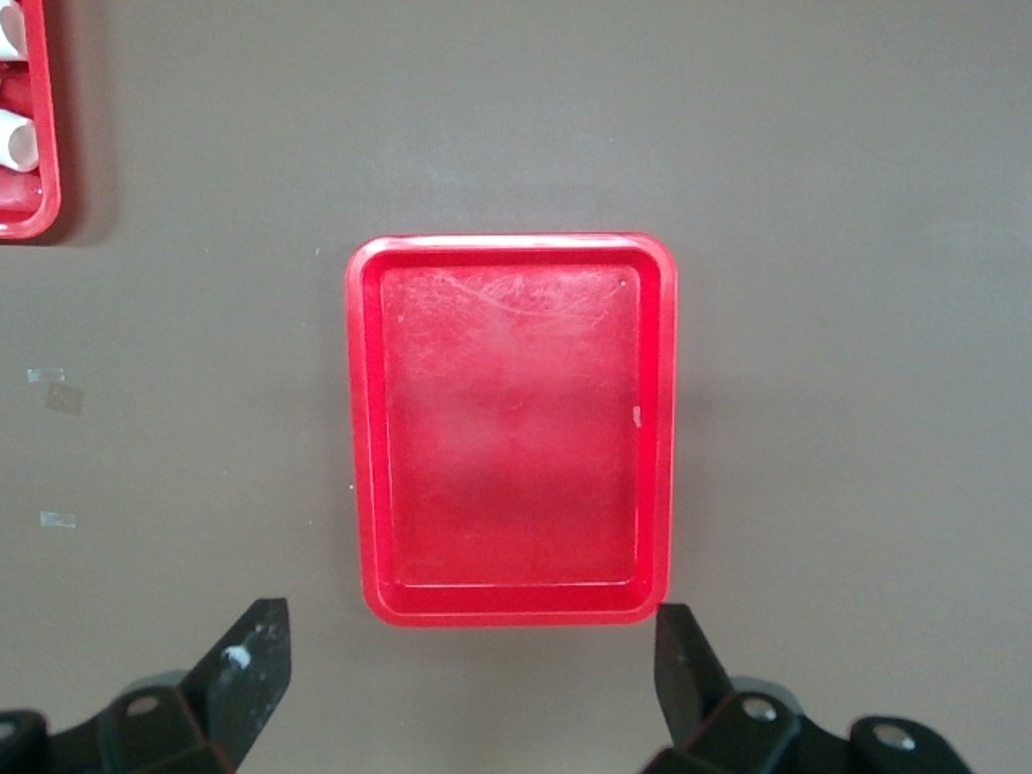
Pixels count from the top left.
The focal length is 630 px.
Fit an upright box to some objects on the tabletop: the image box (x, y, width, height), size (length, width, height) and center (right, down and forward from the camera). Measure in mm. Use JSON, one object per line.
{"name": "red plastic tray", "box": [345, 234, 331, 392], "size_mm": [331, 266, 28], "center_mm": [-1, 40, 535]}

